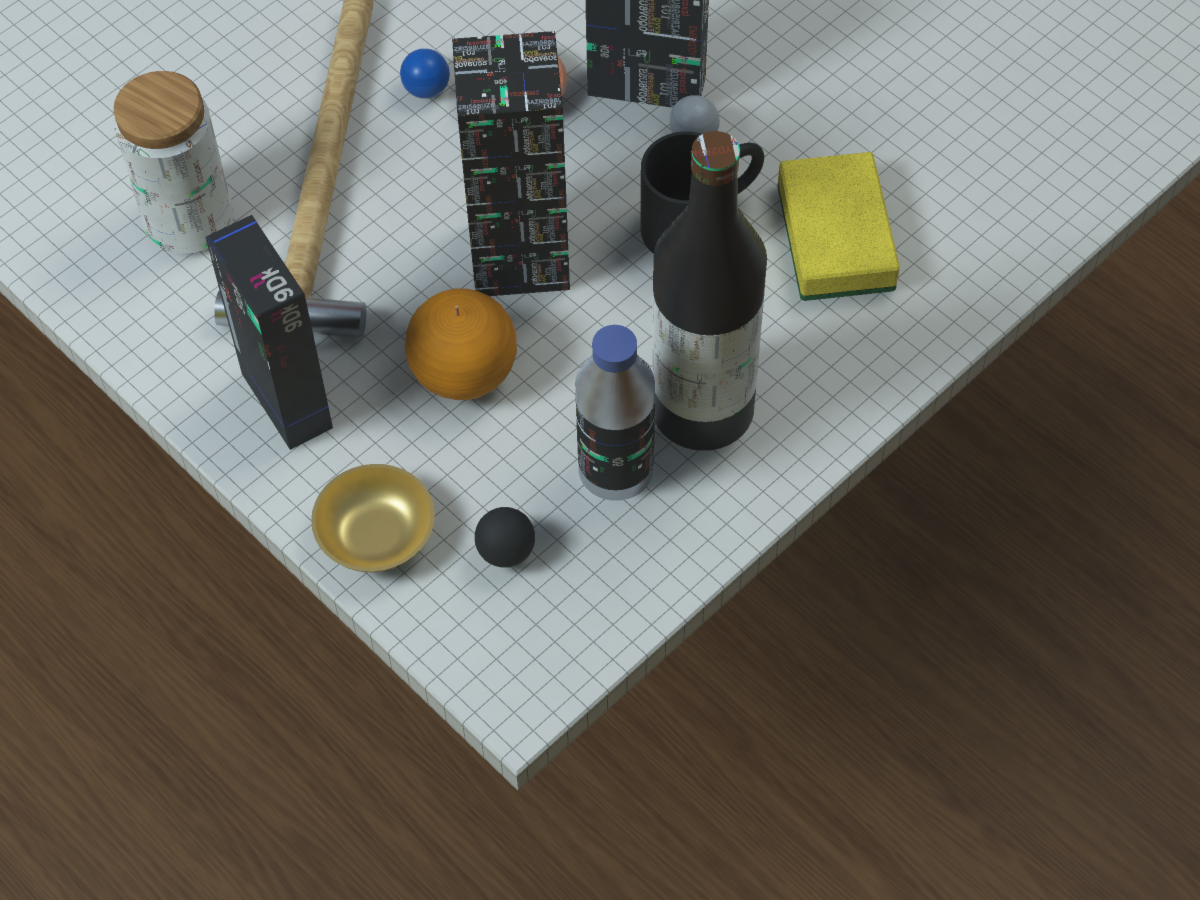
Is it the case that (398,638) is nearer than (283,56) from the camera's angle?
Yes

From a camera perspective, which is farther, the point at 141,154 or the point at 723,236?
the point at 141,154

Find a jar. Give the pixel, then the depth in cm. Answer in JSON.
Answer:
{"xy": [172, 160], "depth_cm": 166.2}

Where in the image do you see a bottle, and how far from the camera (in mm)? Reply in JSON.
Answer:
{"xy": [615, 416], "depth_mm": 1550}

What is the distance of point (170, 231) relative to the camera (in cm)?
173.4

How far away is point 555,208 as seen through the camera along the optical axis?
65.12 inches

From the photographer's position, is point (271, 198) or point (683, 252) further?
point (271, 198)

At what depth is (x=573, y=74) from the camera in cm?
185.4

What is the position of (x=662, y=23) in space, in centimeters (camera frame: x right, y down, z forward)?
(4.8, -32.6, 175.1)

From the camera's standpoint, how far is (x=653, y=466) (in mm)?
1654

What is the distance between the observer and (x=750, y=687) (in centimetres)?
236.7

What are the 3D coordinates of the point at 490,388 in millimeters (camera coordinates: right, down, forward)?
(-80, -45, 1663)

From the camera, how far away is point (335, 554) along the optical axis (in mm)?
1610

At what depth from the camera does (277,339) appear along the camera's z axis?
1557 millimetres

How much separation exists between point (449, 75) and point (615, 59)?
13.7cm

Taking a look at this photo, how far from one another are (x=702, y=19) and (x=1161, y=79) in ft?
1.274

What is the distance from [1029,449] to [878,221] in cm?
83.6

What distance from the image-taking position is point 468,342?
1.635m

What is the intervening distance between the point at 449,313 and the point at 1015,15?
571mm
